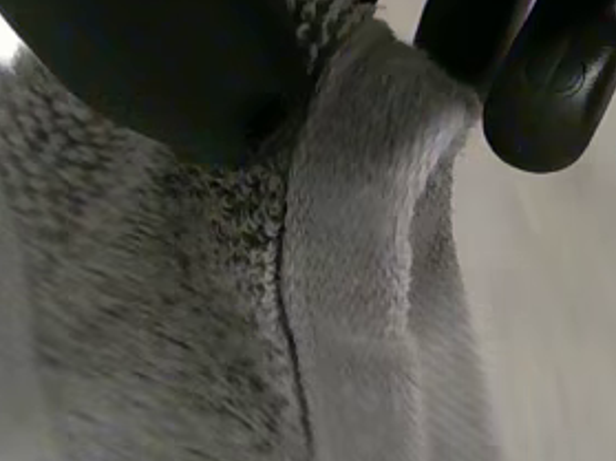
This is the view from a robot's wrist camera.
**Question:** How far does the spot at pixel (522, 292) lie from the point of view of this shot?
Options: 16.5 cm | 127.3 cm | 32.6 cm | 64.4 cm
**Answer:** 64.4 cm

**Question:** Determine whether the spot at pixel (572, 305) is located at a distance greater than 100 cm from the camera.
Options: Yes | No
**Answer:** No

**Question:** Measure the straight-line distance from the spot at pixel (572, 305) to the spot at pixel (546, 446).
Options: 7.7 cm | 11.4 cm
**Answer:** 11.4 cm

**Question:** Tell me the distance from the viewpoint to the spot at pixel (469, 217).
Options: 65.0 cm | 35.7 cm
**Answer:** 65.0 cm

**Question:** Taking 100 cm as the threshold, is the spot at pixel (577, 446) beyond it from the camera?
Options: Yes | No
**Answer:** No

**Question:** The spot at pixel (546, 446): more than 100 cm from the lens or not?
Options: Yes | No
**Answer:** No

